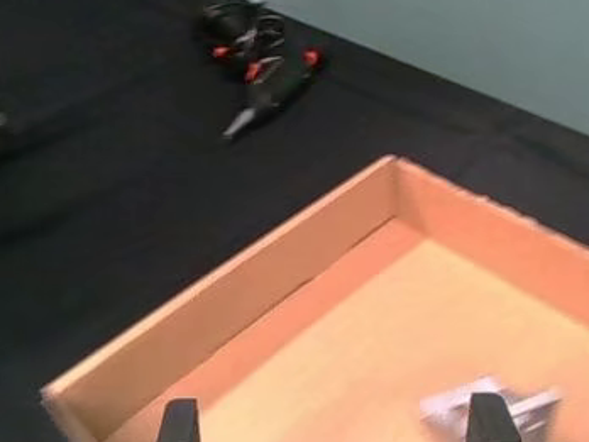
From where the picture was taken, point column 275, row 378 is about 29.7 cm away.
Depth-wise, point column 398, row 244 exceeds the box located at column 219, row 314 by 5.3 cm.
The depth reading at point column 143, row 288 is 35.0 cm.
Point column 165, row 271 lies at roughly 35.7 cm from the camera.
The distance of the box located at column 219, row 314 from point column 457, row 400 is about 10.8 cm.
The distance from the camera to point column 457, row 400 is 27.4 cm.
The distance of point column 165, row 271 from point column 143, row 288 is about 1.5 cm.
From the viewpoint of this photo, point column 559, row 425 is 26.8 cm away.
